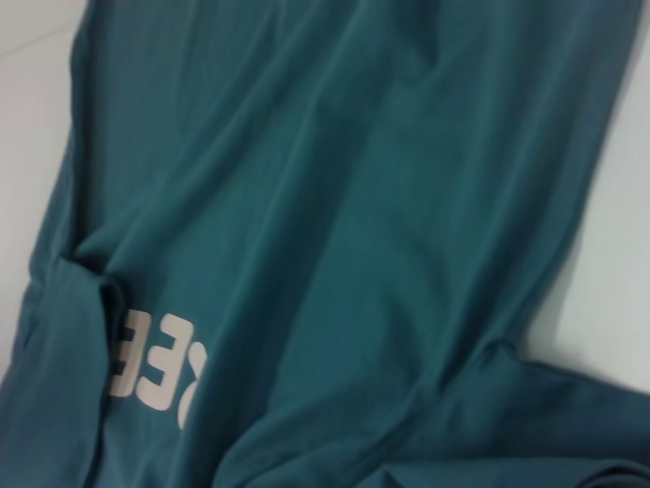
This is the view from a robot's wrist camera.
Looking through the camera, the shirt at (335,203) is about 31.4 centimetres away.
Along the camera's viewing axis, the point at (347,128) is 32.5 centimetres out.
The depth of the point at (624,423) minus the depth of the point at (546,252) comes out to -3.5 centimetres.
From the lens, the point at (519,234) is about 24.9 centimetres away.
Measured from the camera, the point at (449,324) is 25.2 centimetres away.
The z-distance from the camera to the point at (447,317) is 25.6 centimetres.
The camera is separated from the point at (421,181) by 28.8 centimetres.
